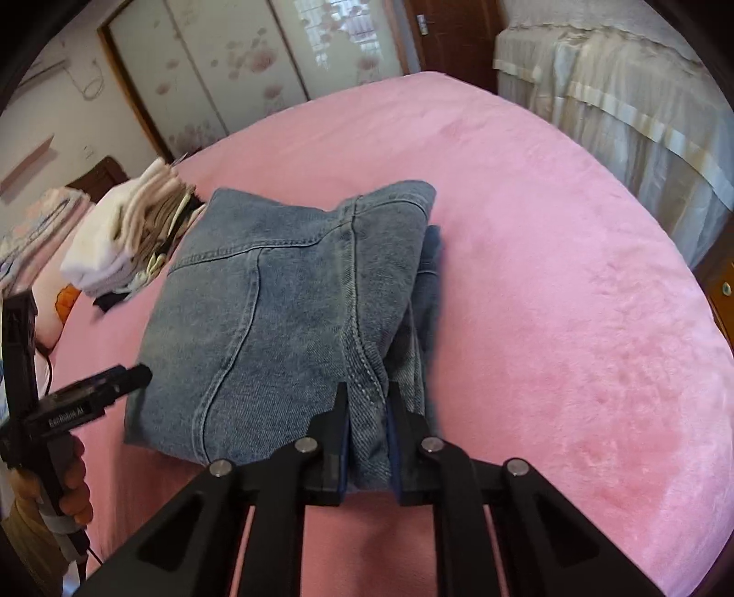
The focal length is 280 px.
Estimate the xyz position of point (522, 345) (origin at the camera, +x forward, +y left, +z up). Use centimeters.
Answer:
(18.7, -11.6, -2.1)

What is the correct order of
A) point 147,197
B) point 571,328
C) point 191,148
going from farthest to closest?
point 191,148 → point 147,197 → point 571,328

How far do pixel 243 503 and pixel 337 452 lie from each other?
33mm

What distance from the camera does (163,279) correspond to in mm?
386

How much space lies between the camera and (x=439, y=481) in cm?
6.5

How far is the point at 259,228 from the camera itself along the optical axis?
244 millimetres

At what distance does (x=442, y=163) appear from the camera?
354mm

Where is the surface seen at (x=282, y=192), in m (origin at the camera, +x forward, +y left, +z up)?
(0.445, 0.149, 0.219)

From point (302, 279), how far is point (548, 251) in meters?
0.22

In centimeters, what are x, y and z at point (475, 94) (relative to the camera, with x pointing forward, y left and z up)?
(54.6, -29.6, 60.6)

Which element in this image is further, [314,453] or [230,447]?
[230,447]

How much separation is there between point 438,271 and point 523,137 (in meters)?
0.35

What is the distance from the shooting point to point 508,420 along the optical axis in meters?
0.16

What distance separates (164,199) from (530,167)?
0.66 meters

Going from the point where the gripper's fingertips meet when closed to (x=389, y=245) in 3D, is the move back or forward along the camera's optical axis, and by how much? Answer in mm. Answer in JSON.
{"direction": "forward", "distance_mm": 43}

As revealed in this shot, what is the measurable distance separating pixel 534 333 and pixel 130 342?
1.734 feet

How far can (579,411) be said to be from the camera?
0.14 metres

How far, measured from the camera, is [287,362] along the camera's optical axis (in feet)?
0.53

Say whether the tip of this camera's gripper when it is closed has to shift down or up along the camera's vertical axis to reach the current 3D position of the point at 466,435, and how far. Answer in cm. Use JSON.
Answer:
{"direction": "down", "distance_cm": 3.9}

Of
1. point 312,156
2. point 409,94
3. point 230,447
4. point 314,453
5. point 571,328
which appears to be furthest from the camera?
point 409,94

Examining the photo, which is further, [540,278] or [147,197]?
[147,197]

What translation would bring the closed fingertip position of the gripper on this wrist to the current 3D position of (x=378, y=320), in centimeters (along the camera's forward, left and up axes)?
(1.4, -0.5, 3.5)

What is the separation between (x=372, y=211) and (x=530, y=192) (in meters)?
0.22

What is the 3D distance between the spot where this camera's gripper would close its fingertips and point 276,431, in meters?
0.06

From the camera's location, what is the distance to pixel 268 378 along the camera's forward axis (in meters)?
0.16

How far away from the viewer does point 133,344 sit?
0.33 m
